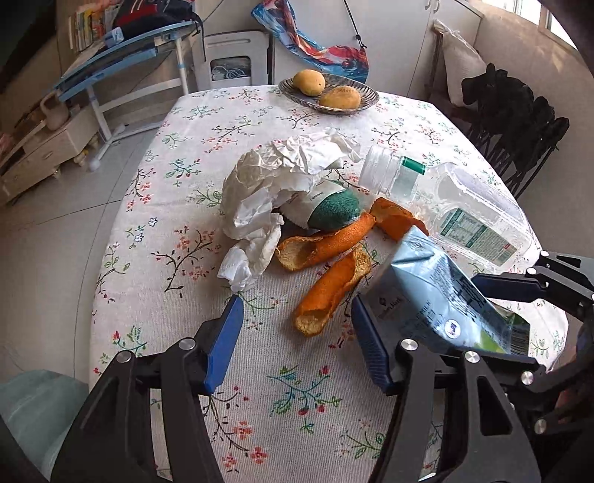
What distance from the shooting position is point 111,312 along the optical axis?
0.116m

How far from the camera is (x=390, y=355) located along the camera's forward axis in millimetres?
70

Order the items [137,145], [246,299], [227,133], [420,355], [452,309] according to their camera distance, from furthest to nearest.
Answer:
1. [137,145]
2. [227,133]
3. [246,299]
4. [452,309]
5. [420,355]

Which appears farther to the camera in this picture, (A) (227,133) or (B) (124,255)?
(A) (227,133)

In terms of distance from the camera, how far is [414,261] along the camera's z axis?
0.104 metres

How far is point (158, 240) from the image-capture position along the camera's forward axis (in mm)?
152

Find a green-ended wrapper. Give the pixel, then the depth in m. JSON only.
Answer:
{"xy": [334, 208], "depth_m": 0.130}

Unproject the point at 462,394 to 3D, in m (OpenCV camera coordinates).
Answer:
(0.053, 0.049, 0.045)

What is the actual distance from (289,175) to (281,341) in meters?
0.091

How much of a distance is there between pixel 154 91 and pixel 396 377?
1.372 metres

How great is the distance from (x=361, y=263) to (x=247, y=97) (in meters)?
0.291

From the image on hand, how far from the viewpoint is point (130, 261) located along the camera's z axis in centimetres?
13.9

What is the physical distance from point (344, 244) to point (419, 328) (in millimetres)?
69

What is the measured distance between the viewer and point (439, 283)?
99 millimetres

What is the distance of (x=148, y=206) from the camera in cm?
16.8

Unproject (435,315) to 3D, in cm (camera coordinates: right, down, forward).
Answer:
(6.7, 3.5, 9.1)

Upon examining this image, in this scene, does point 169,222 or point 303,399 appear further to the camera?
point 169,222

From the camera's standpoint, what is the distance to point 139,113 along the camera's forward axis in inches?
39.77
